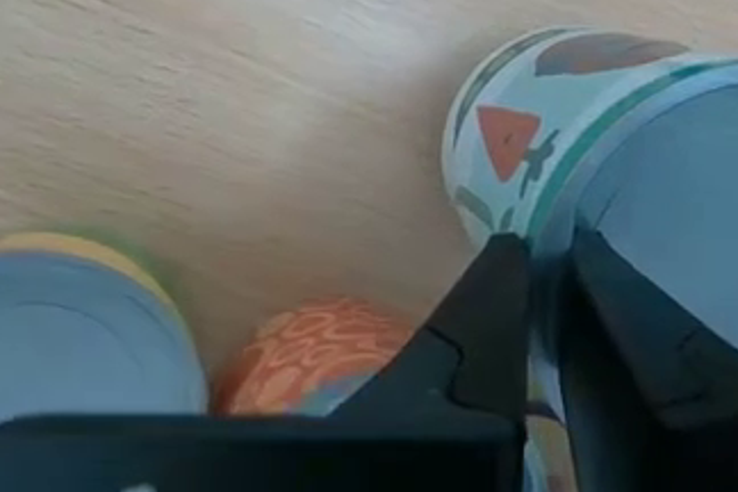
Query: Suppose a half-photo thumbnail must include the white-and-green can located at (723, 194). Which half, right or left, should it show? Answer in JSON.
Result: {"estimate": "right"}
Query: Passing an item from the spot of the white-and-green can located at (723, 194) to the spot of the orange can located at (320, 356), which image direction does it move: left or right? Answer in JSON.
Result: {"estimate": "left"}
